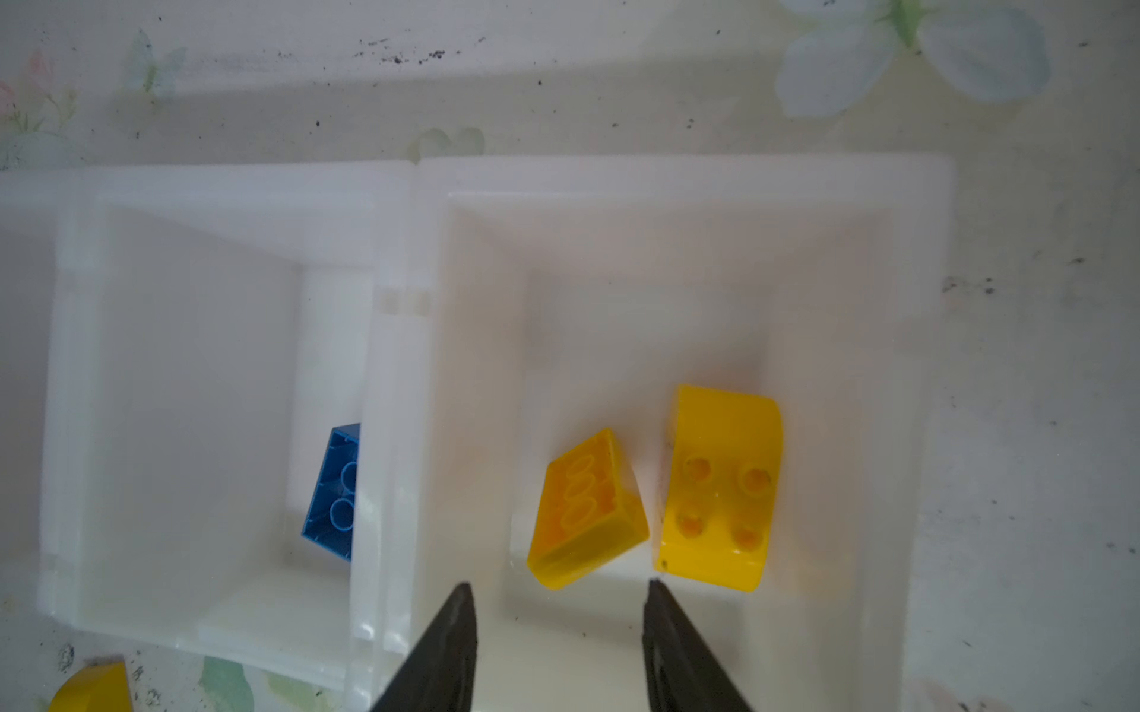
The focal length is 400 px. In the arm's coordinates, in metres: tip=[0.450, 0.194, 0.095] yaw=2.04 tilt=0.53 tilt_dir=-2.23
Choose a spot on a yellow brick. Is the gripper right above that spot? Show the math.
Yellow brick: at (591, 523)
Spot straight below the gripper: (584, 536)
Error right in the image ~ 0.002 m
Error up in the image ~ 0.004 m
Image right, in the arm's axes = (cos(yaw), sin(yaw)) = (cos(2.04), sin(2.04)) = (-0.452, 0.892)
Image up, in the arm's axes = (-sin(yaw), cos(yaw)) = (-0.892, -0.452)
Move = error right * image right + error up * image up = 0.002 * (-0.452, 0.892) + 0.004 * (-0.892, -0.452) = (-0.004, 0.000) m
Target = tip + move = (0.450, 0.194) + (-0.004, 0.000) = (0.446, 0.194) m
Length of the move = sqrt((-0.004)**2 + 0.000**2) = 0.004 m
Lined up (within 0.02 m)? 0.004 < 0.02, so yes
